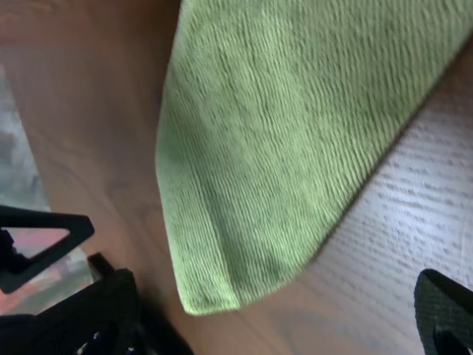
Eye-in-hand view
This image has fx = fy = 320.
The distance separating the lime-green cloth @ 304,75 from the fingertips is 0.08 m.
